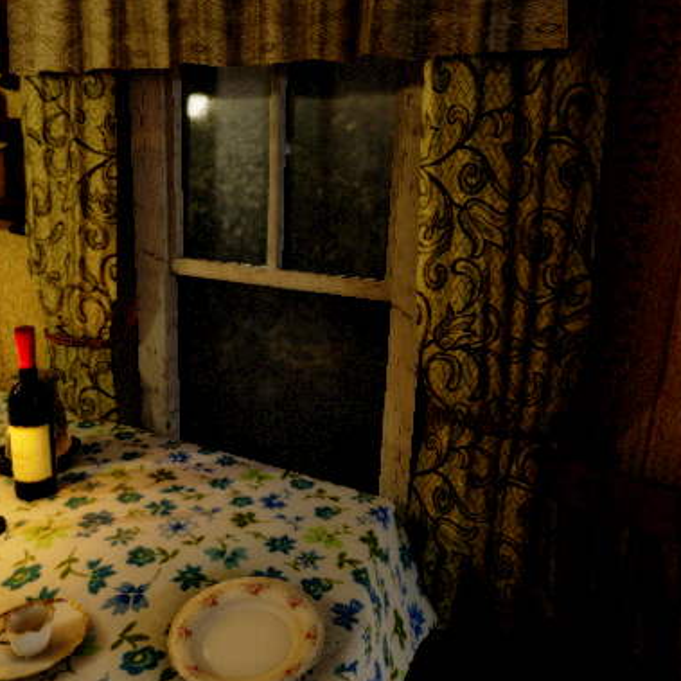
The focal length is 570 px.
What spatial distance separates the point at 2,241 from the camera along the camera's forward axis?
7.70 feet

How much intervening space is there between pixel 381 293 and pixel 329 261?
213mm

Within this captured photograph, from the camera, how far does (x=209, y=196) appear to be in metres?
1.95

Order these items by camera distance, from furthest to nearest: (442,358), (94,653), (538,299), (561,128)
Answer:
(442,358)
(538,299)
(561,128)
(94,653)

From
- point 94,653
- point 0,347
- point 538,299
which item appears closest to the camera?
point 94,653

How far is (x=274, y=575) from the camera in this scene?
1348mm

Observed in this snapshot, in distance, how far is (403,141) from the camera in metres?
1.58

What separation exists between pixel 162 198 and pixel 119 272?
35 cm

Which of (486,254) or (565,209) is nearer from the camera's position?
(565,209)

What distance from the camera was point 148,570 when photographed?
1347mm

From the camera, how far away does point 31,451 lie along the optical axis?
61.4 inches

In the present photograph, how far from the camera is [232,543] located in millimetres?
1454

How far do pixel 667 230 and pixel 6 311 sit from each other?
2.45 m

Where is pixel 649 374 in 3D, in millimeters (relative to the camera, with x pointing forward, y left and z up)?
(1461, -783, -83)

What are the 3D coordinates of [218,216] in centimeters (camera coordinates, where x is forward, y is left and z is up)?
(196, 42, 43)

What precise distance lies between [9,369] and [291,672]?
6.67ft

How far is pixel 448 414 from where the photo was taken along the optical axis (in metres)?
1.57

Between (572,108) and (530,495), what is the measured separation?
3.11 ft

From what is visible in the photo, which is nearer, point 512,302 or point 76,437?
point 512,302

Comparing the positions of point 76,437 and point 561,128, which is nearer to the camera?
point 561,128

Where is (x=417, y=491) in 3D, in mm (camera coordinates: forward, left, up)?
(1656, -220, -423)

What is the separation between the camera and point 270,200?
1.82 meters

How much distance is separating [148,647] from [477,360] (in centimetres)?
96
